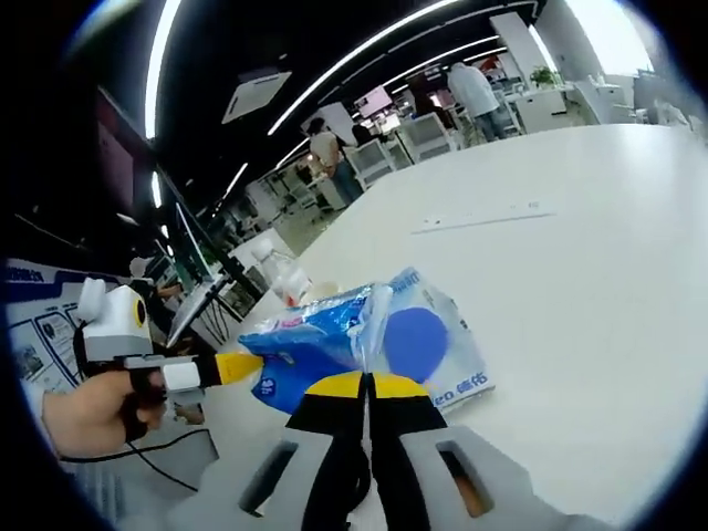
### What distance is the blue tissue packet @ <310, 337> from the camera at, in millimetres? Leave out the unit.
159

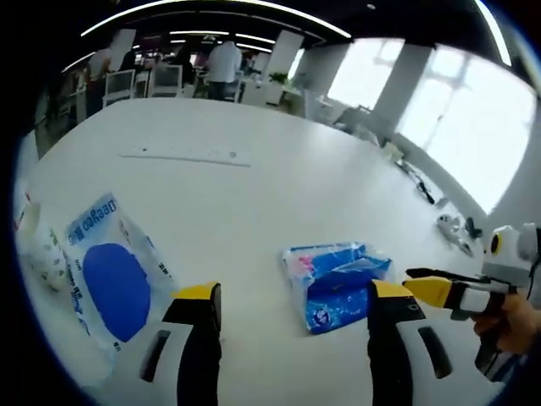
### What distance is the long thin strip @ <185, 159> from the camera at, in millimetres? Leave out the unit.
286

